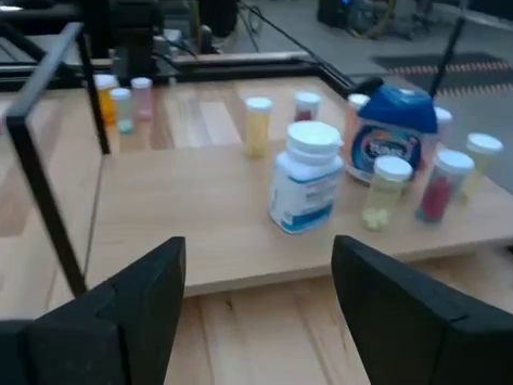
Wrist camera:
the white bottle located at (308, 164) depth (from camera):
26 centimetres
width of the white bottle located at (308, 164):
5 centimetres
